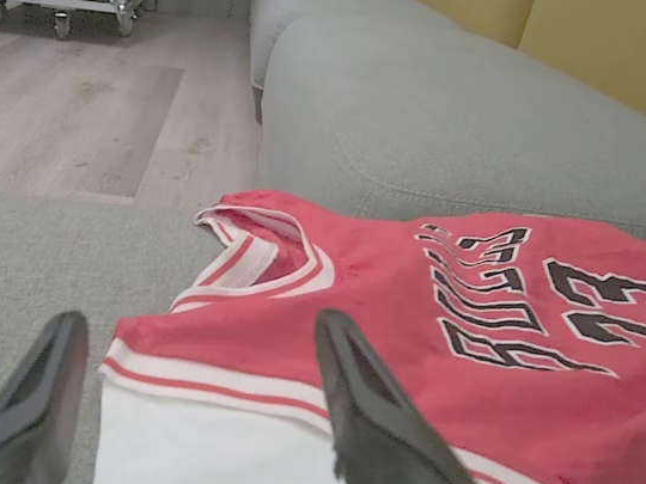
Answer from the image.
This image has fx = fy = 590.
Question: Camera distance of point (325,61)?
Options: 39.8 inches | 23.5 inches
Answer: 39.8 inches

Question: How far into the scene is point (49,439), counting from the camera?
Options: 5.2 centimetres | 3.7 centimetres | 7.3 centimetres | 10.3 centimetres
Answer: 7.3 centimetres

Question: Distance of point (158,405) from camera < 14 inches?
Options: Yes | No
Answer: Yes

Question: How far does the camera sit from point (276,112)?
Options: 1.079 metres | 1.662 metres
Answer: 1.079 metres

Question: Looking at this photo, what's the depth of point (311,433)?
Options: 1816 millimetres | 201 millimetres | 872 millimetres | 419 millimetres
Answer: 201 millimetres

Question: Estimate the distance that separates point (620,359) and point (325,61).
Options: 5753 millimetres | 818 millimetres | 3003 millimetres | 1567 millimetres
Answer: 818 millimetres

